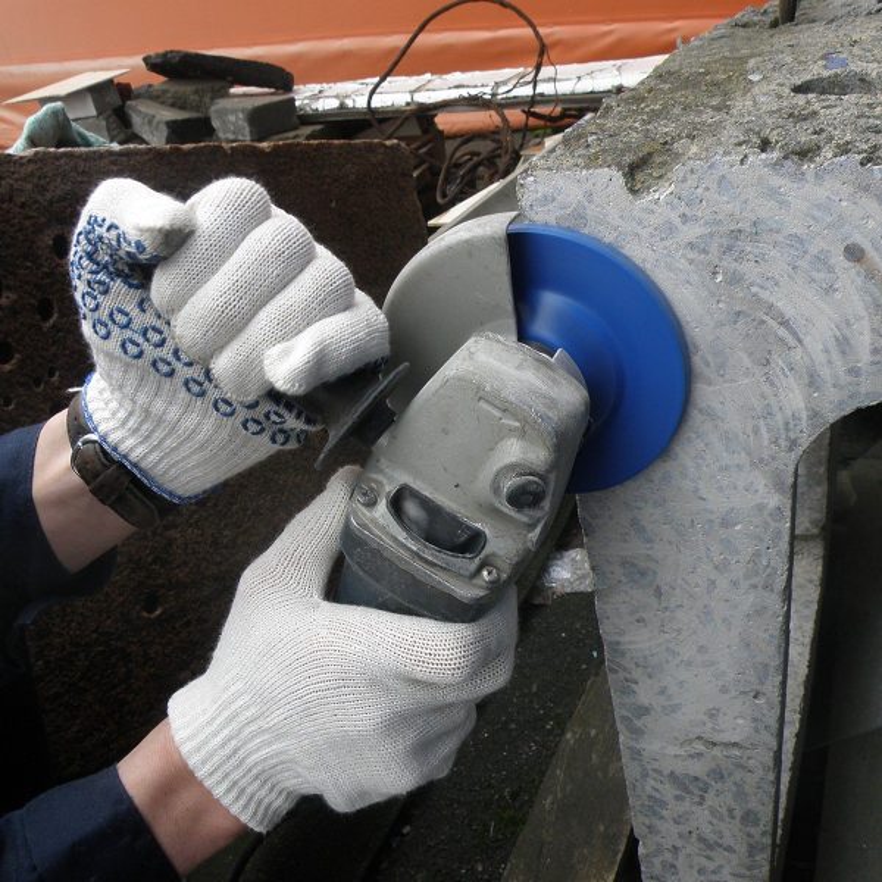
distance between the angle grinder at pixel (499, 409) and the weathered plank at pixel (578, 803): 46.5cm
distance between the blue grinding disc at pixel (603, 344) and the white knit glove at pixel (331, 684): 19.3cm
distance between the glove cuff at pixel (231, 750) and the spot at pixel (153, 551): 34.0cm
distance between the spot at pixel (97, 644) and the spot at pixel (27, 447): 24.7cm
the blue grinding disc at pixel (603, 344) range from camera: 57.7cm
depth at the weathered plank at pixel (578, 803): 92.0cm
